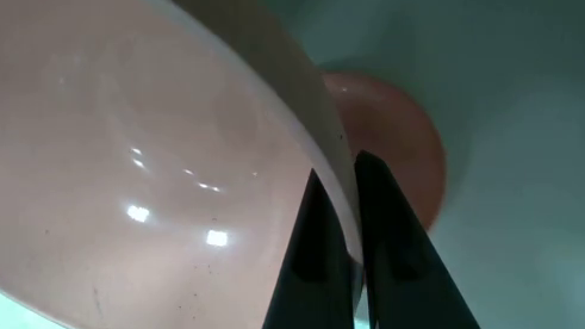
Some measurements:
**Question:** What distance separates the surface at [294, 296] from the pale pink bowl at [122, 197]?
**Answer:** It's about 0.118 metres.

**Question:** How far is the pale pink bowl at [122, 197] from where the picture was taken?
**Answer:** The camera is 0.166 metres from the pale pink bowl at [122, 197].

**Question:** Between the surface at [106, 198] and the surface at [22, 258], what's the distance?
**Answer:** It's about 0.035 metres.

